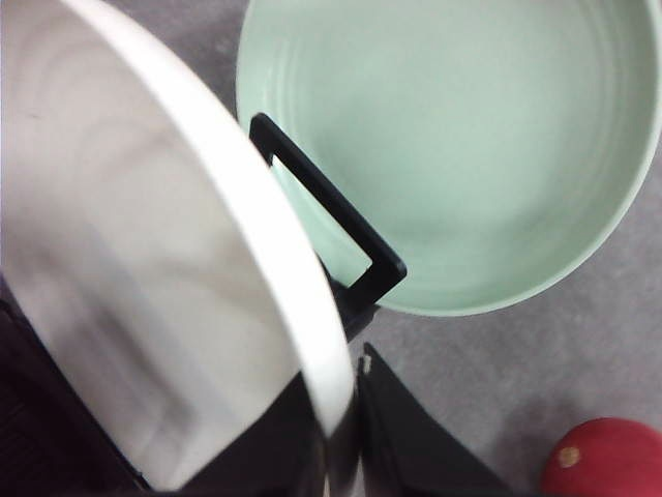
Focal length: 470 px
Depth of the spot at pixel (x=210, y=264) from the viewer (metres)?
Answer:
0.139m
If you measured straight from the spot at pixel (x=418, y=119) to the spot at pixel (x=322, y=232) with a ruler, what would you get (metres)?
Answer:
0.081m
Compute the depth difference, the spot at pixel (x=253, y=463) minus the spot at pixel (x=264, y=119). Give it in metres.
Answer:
-0.165m
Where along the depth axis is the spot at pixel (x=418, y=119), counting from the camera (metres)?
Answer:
0.249m
